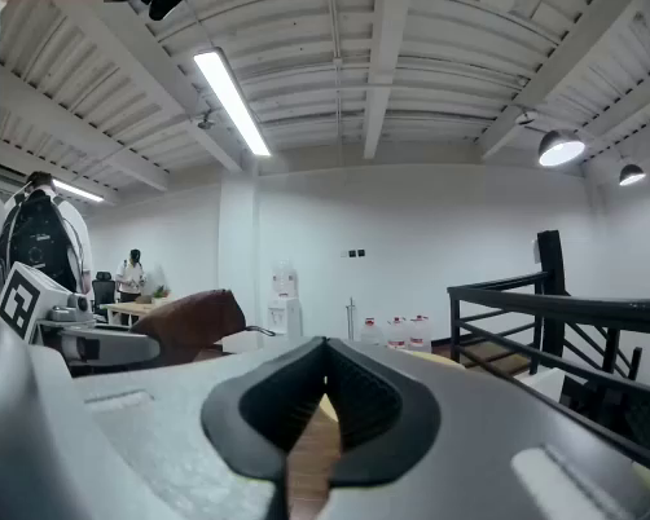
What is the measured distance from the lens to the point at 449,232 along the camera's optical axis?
7.528 feet

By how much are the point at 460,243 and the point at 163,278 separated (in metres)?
4.302

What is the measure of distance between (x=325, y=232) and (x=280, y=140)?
1.368 m

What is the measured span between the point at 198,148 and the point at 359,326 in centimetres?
321.1

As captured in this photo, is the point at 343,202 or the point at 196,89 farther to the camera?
the point at 343,202

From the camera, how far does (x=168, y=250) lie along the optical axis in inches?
100.60

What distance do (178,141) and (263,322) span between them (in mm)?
2645

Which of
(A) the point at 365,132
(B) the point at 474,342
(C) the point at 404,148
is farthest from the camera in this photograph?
(C) the point at 404,148

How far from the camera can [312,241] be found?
2456 millimetres

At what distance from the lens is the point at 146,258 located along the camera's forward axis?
257.3 cm

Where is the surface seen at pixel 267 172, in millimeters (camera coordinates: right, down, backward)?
(-816, -1225, -2532)

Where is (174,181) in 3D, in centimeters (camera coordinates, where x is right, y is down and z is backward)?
(-252.3, -126.5, -262.9)

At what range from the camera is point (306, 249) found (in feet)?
8.055

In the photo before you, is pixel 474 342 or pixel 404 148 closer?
pixel 474 342

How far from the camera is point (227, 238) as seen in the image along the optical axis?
235.4 cm

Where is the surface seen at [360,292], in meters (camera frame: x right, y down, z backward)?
(0.435, 0.407, -2.364)

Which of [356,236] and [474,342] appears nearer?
[474,342]

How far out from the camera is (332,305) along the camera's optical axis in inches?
93.72

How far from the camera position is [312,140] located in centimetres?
231.8

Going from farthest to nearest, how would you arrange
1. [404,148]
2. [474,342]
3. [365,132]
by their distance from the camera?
1. [404,148]
2. [365,132]
3. [474,342]

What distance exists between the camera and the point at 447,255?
228.4 centimetres

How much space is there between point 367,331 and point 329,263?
938 mm

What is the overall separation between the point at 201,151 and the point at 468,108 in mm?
3554
